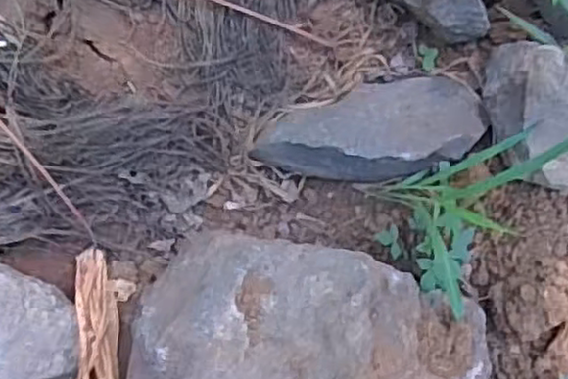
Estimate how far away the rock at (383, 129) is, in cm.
54.1
